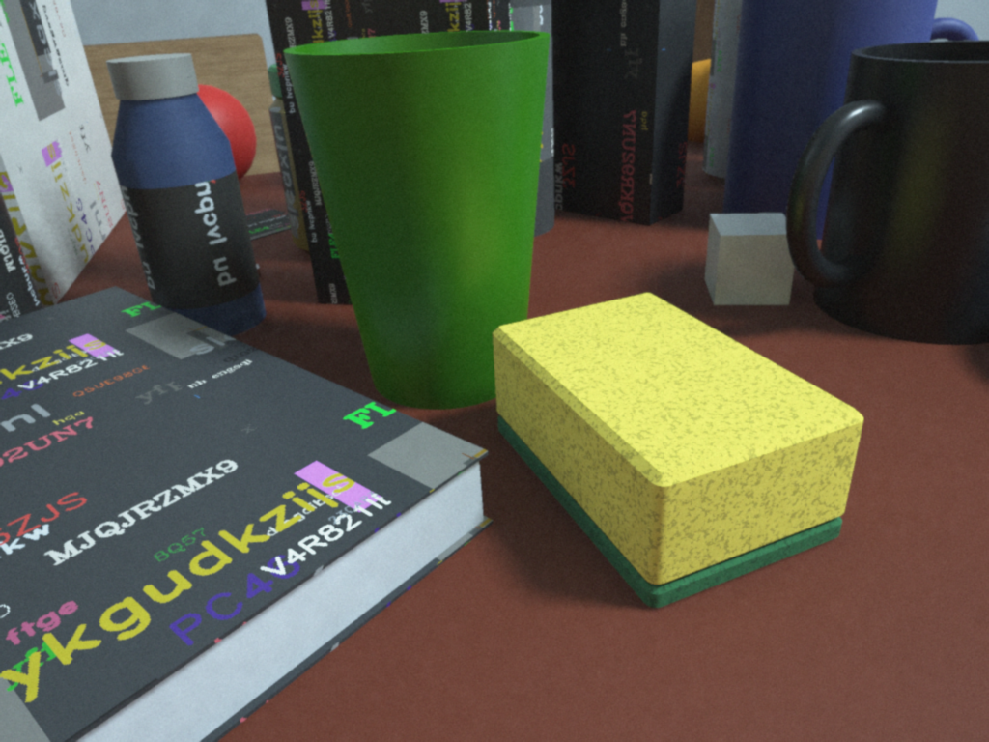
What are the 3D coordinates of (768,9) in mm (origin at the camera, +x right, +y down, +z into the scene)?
(131, -173, 354)

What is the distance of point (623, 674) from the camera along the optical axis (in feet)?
0.497

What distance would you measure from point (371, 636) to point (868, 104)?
22.7 cm

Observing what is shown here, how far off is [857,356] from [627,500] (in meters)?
0.149

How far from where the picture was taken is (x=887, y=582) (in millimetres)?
170

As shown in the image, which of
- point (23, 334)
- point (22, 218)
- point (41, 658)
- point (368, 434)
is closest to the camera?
point (41, 658)

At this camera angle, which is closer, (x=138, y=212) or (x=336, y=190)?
(x=336, y=190)

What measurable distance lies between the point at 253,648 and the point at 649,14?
1.138ft

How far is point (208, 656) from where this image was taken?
138 millimetres

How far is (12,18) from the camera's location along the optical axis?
358 millimetres

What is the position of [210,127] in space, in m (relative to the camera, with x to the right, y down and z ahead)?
(-0.110, -0.094, 0.287)

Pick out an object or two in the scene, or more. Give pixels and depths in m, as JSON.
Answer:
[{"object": "sponge", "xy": [673, 442], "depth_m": 0.160}, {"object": "bottle", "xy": [183, 195], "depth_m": 0.282}]

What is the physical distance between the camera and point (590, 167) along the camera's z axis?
0.428 m

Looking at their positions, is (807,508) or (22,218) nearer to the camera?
(807,508)

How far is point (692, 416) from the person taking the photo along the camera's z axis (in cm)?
16.9

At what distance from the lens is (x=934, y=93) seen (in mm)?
240

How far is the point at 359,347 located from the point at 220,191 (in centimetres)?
8.2

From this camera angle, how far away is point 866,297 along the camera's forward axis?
280mm
